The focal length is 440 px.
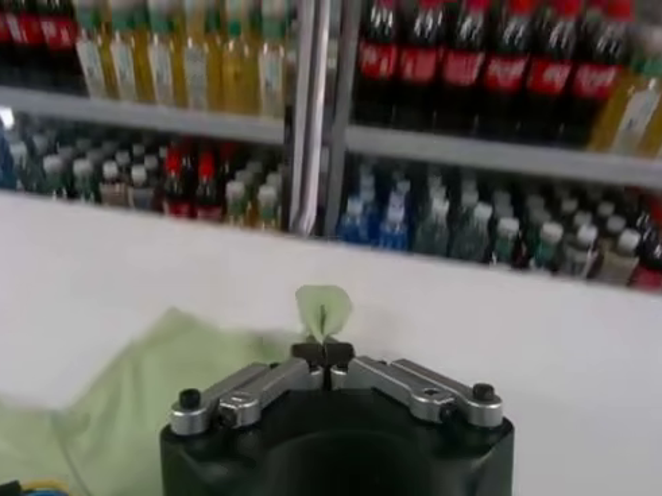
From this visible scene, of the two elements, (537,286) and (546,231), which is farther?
(546,231)

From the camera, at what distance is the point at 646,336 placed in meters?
0.29

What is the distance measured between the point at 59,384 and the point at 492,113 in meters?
0.78

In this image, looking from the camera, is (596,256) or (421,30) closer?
(421,30)

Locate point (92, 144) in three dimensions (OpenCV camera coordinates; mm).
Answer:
(-598, -257, 1072)

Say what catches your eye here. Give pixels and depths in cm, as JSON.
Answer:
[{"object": "table", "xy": [11, 289], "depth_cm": 26.8}]

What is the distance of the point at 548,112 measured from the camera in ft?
2.55

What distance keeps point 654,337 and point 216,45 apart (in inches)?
31.50

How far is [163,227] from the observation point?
34.6cm

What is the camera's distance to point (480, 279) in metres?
0.32

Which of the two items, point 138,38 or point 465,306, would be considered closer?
point 465,306

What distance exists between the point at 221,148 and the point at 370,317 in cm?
84.0

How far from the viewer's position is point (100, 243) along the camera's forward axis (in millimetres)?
320

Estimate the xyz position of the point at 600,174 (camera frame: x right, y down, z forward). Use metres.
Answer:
(0.465, -0.127, 0.782)

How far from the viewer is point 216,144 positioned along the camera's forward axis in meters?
1.03

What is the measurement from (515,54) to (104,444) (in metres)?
0.79

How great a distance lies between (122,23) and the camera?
0.81m

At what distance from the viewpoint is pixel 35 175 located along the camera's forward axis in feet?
3.24
